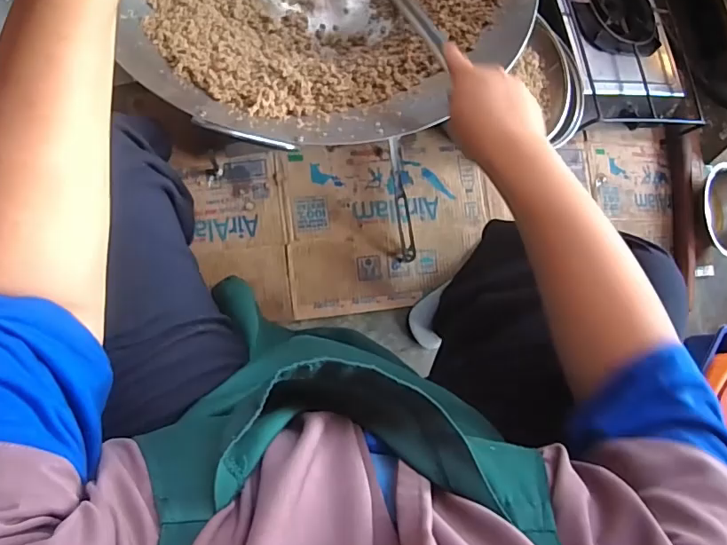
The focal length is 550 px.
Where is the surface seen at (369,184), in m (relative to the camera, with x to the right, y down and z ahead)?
(0.012, -0.144, 0.901)

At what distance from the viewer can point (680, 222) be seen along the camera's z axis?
102.8 cm

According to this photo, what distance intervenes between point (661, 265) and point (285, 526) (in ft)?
1.491

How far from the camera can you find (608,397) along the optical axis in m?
0.345

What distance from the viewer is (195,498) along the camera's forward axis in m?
0.206

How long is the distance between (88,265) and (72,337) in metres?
0.052

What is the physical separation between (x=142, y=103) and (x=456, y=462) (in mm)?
772

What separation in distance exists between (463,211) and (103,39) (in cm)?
76.9

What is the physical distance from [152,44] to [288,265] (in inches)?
15.93

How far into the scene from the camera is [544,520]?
0.230 m

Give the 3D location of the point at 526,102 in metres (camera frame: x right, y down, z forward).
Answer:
(0.138, -0.139, 0.427)

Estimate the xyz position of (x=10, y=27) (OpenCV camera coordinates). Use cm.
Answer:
(-16.2, -11.8, 20.0)

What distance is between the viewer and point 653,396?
31.9cm

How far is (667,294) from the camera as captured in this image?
0.483 metres

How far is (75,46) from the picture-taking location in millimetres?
212

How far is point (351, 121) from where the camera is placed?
0.633 metres

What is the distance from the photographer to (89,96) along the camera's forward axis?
0.779 feet

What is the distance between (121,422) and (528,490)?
0.845 ft
